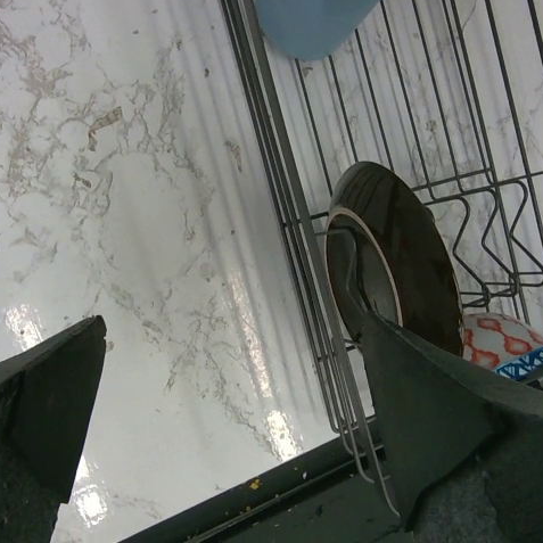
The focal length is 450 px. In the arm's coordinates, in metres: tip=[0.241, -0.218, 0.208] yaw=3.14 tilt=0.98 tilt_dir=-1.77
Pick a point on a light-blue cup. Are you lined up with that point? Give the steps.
Light-blue cup: pixel (307, 27)
Where the gripper would land if it went straight down: (165, 314)
Error right in the picture ~ 0.090 m
Error up in the picture ~ 0.199 m
Picture right, in the arm's axes = (cos(yaw), sin(yaw)) = (cos(3.14), sin(3.14)) = (-1.000, 0.002)
Picture up, in the arm's axes = (-sin(yaw), cos(yaw)) = (-0.002, -1.000)
Move = error right * picture right + error up * picture up = 0.090 * (-1.000, 0.002) + 0.199 * (-0.002, -1.000) = (-0.090, -0.199) m
Goal = tip + move = (0.241, -0.218) + (-0.090, -0.199) = (0.151, -0.417) m
Length of the move = sqrt((-0.090)**2 + (-0.199)**2) = 0.218 m
Lined up (within 0.02 m)? 0.218 >= 0.02, so no
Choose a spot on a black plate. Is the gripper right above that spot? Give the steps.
Black plate: pixel (402, 270)
Where the gripper would land if it went straight down: (165, 314)
Error right in the picture ~ 0.110 m
Error up in the picture ~ 0.025 m
Picture right, in the arm's axes = (cos(yaw), sin(yaw)) = (cos(3.14), sin(3.14)) = (-1.000, 0.002)
Picture up, in the arm's axes = (-sin(yaw), cos(yaw)) = (-0.002, -1.000)
Move = error right * picture right + error up * picture up = 0.110 * (-1.000, 0.002) + 0.025 * (-0.002, -1.000) = (-0.110, -0.025) m
Goal = tip + move = (0.241, -0.218) + (-0.110, -0.025) = (0.131, -0.243) m
Length of the move = sqrt((-0.110)**2 + (-0.025)**2) = 0.113 m
Lined up (within 0.02 m)? 0.113 >= 0.02, so no
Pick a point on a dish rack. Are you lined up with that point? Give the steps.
Dish rack: pixel (404, 82)
Where the gripper would land if it went straight down: (165, 314)
Error right in the picture ~ 0.210 m
Error up in the picture ~ 0.203 m
Picture right, in the arm's axes = (cos(yaw), sin(yaw)) = (cos(3.14), sin(3.14)) = (-1.000, 0.002)
Picture up, in the arm's axes = (-sin(yaw), cos(yaw)) = (-0.002, -1.000)
Move = error right * picture right + error up * picture up = 0.210 * (-1.000, 0.002) + 0.203 * (-0.002, -1.000) = (-0.210, -0.203) m
Goal = tip + move = (0.241, -0.218) + (-0.210, -0.203) = (0.031, -0.421) m
Length of the move = sqrt((-0.210)**2 + (-0.203)**2) = 0.292 m
Lined up (within 0.02 m)? 0.292 >= 0.02, so no
